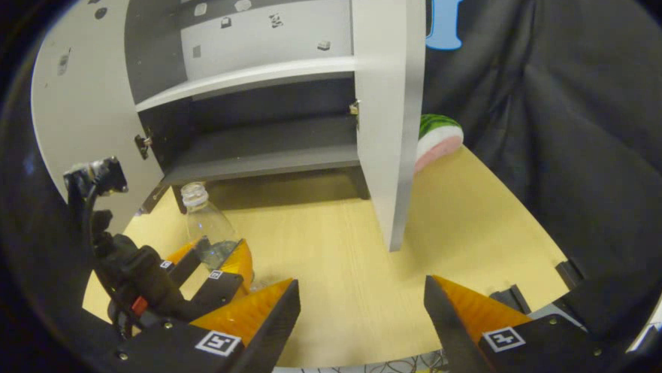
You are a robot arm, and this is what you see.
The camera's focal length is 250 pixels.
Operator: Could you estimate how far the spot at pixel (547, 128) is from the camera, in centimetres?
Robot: 61.3 centimetres.
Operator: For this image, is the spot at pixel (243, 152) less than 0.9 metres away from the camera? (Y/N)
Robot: Y.
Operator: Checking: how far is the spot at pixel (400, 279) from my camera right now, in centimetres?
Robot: 36.6 centimetres.
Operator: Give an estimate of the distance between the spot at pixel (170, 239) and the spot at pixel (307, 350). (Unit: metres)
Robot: 0.417 metres.
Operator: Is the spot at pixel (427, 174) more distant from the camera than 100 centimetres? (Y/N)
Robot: N.
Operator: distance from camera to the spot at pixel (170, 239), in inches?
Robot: 18.5 inches.
